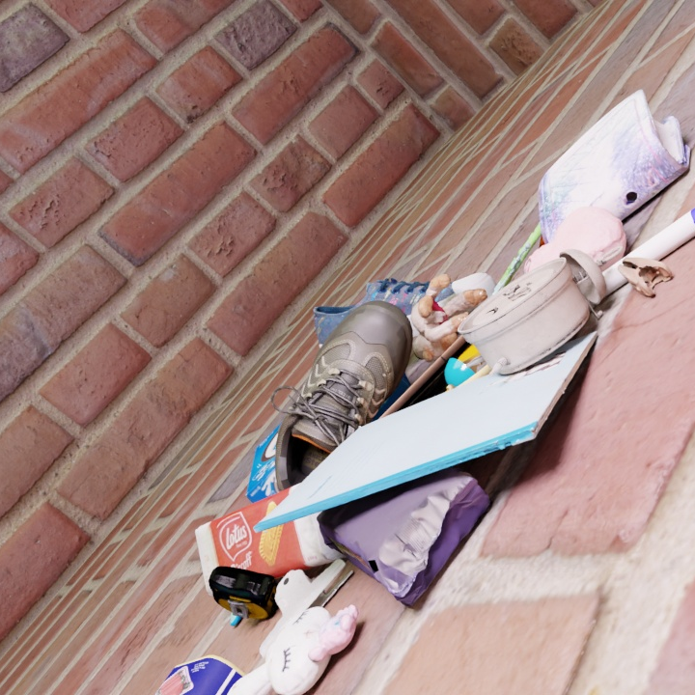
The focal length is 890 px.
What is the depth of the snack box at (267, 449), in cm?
114.4
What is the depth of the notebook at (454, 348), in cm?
92.3
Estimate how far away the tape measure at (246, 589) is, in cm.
83.0
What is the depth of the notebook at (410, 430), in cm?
68.9
